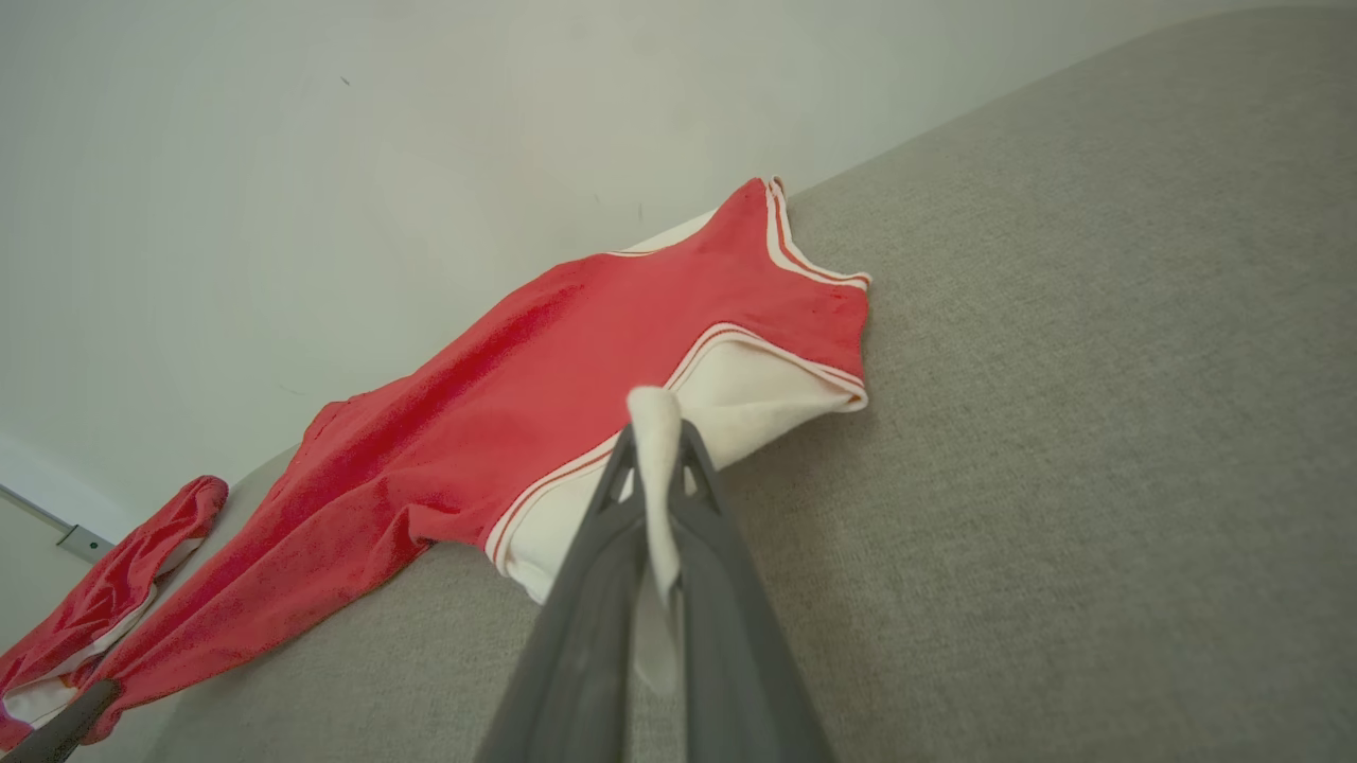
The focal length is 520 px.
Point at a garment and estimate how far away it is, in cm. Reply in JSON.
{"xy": [454, 457], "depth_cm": 26.7}
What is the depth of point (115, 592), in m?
0.38
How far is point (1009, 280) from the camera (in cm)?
18.6
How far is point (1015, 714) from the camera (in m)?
0.11
